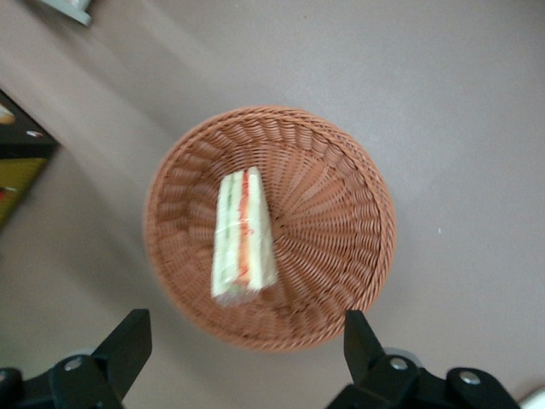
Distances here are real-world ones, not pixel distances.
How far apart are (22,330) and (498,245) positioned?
0.693 metres

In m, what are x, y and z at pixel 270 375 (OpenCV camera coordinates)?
(-0.006, 0.240, 0.475)

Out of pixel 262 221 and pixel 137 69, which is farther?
pixel 137 69

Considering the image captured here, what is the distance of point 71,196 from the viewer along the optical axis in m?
0.462

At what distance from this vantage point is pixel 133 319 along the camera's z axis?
13.4cm

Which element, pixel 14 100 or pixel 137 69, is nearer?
pixel 137 69

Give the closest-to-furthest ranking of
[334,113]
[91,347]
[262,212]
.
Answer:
[262,212]
[334,113]
[91,347]

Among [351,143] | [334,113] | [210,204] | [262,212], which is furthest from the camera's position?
[210,204]

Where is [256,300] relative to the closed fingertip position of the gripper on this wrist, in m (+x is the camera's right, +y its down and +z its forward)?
(-0.012, 0.069, 0.277)

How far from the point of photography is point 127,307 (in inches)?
19.05

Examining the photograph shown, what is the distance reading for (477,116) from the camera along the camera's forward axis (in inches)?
14.93

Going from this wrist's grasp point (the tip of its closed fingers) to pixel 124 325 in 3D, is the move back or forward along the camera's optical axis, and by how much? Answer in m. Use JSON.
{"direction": "back", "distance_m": 0.034}

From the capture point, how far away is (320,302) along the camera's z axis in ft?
1.375

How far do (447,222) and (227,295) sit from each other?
0.280m

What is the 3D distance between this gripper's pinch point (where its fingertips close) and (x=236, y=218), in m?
0.201

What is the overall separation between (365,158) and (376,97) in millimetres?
91

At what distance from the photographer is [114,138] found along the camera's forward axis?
0.439 meters

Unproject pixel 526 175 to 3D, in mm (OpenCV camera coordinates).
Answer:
(295, -39, 385)

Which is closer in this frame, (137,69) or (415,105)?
(415,105)

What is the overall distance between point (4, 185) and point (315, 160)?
0.391 metres

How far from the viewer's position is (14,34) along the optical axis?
42.9cm

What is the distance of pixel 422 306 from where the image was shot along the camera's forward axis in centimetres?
42.9

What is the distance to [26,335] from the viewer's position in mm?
514

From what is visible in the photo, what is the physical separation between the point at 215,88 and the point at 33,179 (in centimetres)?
29.2

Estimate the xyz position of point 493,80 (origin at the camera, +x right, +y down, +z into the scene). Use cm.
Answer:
(24.7, -14.5, 37.0)

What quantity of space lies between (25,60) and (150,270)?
324 millimetres

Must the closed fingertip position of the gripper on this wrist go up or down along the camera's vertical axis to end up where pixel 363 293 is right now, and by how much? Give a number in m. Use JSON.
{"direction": "down", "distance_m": 0.047}
